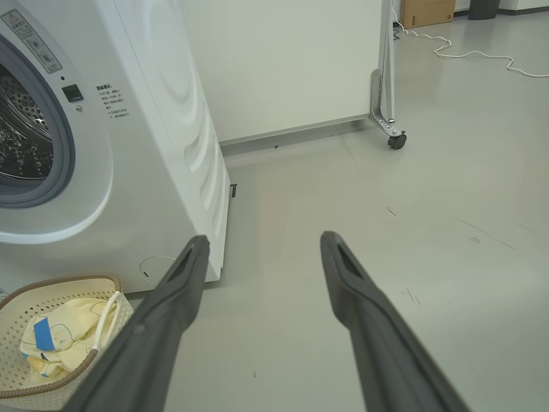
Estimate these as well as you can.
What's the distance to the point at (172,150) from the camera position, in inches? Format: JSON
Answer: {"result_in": 19.0}
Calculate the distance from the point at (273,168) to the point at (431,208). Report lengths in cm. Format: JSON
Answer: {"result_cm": 52.9}
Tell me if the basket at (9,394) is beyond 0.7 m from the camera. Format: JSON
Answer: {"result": false}
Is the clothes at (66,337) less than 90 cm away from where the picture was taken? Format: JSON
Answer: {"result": true}
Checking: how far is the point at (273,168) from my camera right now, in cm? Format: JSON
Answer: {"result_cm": 105.4}
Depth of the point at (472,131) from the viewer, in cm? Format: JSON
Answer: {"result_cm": 102.5}
